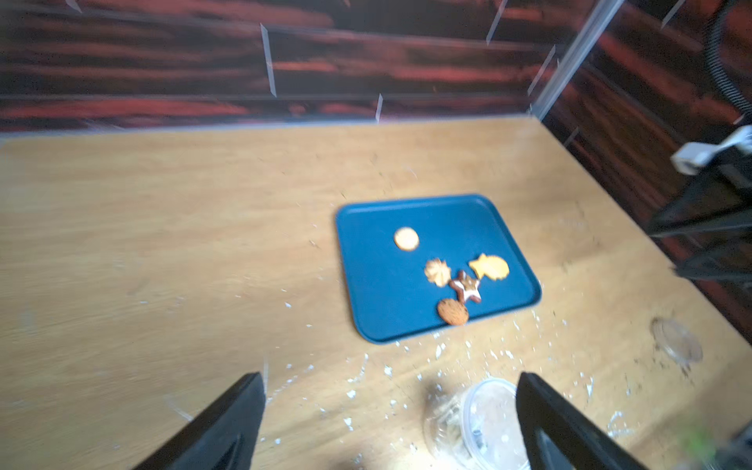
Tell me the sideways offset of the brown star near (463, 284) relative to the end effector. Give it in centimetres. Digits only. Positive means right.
11.7
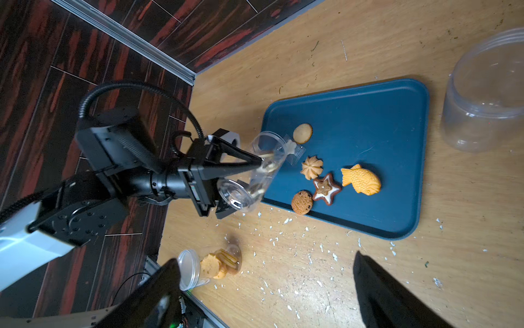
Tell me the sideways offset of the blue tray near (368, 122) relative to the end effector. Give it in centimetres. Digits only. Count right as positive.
16.7
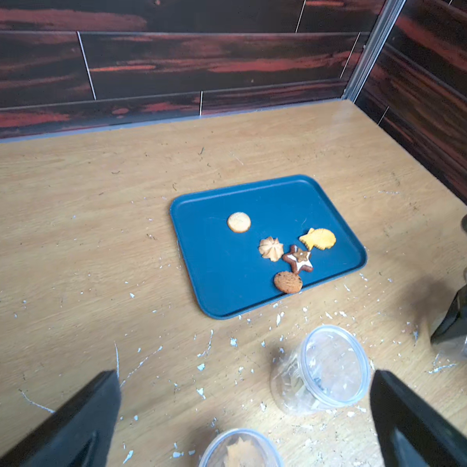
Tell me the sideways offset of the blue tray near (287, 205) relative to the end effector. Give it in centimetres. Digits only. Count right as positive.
9.0
